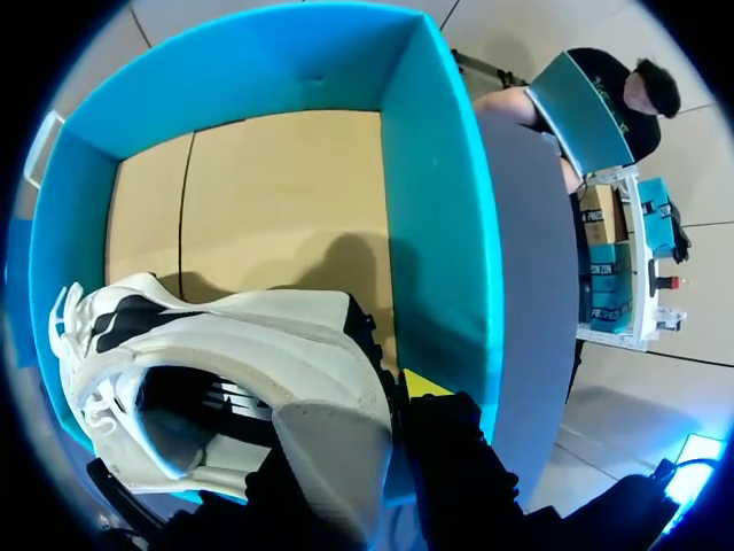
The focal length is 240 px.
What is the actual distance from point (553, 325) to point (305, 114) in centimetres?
41.0

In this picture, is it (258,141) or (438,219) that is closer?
(438,219)

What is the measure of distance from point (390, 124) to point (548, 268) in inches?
10.59

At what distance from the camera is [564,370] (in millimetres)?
295

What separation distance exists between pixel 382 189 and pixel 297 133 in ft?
0.34

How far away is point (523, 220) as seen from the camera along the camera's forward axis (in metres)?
0.26

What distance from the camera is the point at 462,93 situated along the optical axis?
0.09 meters

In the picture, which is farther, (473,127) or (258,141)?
(258,141)

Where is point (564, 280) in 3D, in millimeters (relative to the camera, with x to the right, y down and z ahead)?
(273, -3, 287)

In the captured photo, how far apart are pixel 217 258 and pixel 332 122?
0.572ft

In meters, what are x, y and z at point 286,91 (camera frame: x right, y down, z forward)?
(-0.090, -0.177, 0.158)

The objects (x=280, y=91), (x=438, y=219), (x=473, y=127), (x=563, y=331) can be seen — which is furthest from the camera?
(x=563, y=331)

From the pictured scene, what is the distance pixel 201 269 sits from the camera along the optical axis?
0.18 m

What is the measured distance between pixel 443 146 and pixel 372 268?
0.420 ft

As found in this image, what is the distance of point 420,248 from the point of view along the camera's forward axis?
156 millimetres

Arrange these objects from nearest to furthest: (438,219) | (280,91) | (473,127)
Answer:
(473,127) → (438,219) → (280,91)

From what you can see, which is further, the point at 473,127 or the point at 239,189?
the point at 239,189

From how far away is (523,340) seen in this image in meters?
0.27

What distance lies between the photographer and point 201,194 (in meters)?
0.18

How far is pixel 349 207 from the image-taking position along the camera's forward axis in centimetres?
21.1

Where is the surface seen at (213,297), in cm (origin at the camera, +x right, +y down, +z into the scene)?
(-15.5, 1.4, 18.3)

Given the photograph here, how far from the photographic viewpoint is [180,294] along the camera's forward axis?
0.567 feet

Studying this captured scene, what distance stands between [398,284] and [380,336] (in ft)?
0.18
